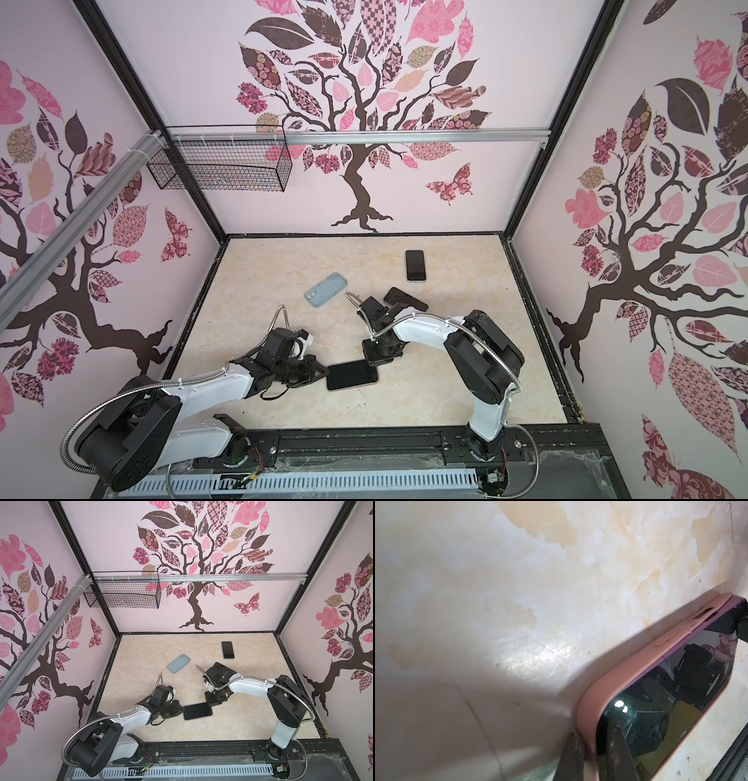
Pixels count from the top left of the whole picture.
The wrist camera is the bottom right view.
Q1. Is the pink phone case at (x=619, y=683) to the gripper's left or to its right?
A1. Right.

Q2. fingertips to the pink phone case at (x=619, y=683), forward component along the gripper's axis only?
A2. Approx. 1.2 centimeters.

